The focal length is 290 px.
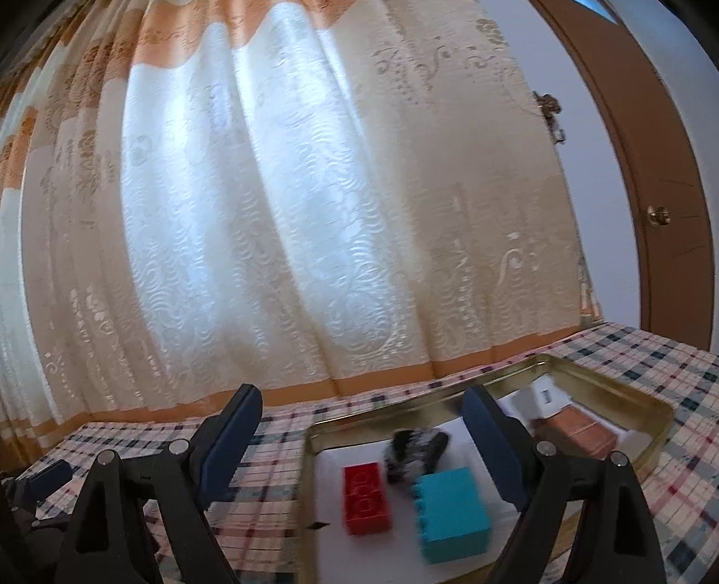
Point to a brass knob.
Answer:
[659, 216]

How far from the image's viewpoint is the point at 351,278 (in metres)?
0.384

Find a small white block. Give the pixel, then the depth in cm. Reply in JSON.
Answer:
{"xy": [542, 398], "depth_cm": 20.8}

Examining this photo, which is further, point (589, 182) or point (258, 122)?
point (589, 182)

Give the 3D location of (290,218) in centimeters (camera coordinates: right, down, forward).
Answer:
(-9.6, -10.2, 38.1)

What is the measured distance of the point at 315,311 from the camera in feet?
1.309

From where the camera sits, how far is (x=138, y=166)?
0.341 m

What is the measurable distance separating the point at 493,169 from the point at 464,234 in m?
0.112

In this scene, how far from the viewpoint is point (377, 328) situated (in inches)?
15.64

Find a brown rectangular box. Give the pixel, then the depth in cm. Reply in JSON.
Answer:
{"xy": [580, 431], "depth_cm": 16.9}

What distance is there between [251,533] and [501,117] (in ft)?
1.971

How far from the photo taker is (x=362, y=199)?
0.364 m

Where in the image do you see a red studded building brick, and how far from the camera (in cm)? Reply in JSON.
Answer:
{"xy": [366, 499], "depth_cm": 16.9}

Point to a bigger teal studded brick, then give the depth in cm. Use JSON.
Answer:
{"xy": [454, 515], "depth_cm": 12.8}

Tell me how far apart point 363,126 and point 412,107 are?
8.0 cm

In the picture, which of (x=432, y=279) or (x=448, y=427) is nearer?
(x=448, y=427)

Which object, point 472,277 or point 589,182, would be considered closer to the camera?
point 472,277

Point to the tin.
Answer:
[605,389]

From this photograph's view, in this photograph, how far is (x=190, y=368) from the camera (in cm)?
40.2

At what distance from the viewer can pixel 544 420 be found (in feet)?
0.658

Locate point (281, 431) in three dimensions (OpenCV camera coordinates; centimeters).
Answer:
(-10.5, 18.6, 34.3)

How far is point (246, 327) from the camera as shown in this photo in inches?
15.65

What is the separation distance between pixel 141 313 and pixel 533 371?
568mm
